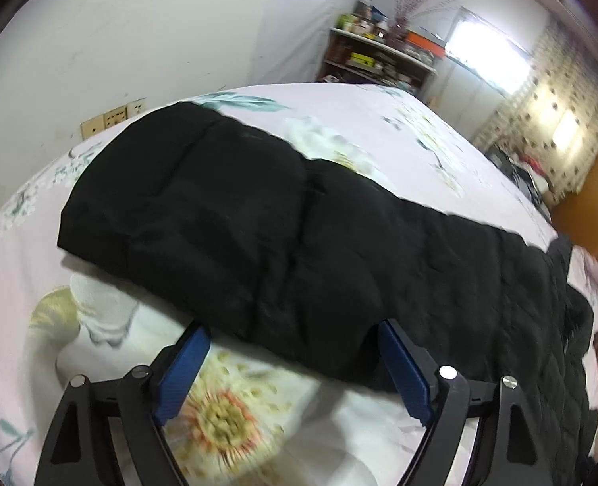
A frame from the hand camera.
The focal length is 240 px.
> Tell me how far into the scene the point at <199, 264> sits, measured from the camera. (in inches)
I'd estimate 3.6 inches.
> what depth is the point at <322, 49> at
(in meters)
Somewhere near 1.225 meters.
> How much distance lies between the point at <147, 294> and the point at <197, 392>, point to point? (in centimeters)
I'd say 4.7 centimeters.
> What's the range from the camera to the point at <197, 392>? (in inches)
Looks like 3.2 inches.
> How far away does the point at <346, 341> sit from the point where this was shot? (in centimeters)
Maybe 10.2 centimeters.
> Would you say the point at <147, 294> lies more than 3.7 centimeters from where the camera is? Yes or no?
yes
